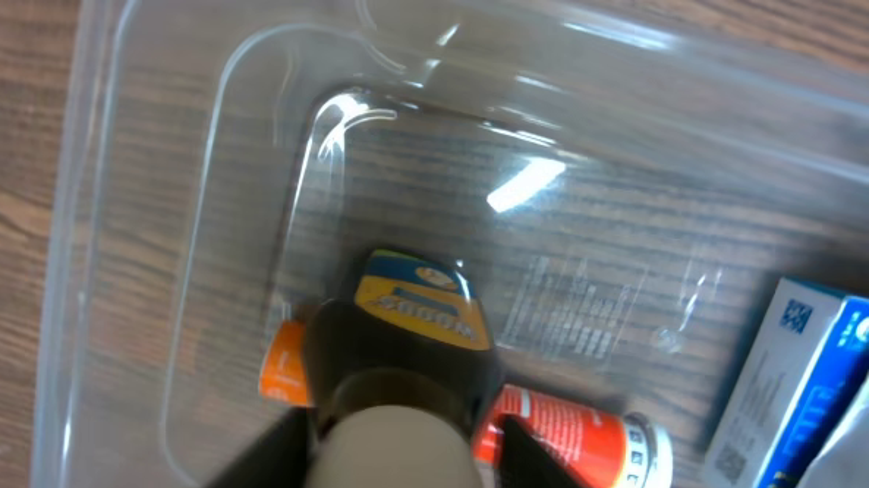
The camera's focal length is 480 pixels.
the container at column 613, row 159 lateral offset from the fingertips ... right by 7 cm
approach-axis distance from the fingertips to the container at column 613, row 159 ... 9 cm
